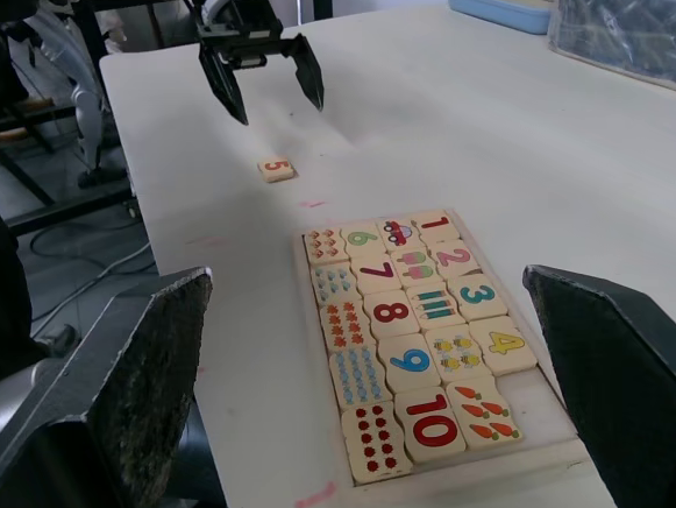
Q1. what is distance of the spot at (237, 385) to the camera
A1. The camera is 9.8 inches from the spot at (237, 385).

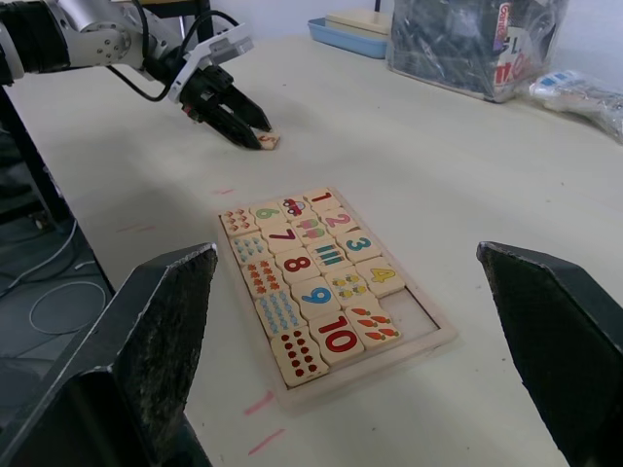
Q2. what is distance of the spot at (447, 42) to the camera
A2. The camera is 23.5 inches from the spot at (447, 42).

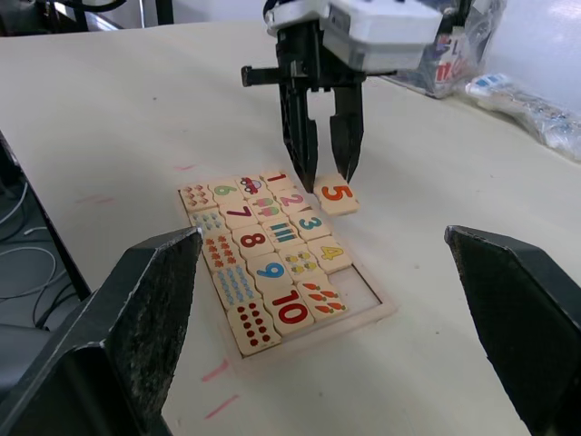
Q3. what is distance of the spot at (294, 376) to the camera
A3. The camera is 8.7 inches from the spot at (294, 376).

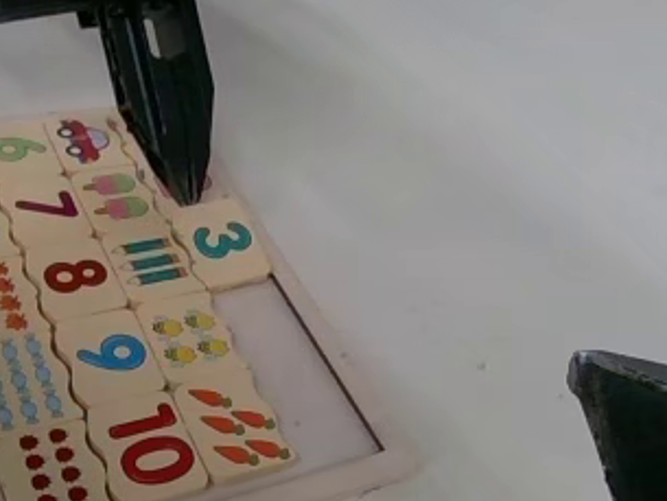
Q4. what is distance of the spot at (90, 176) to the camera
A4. The camera is 12.7 inches from the spot at (90, 176).

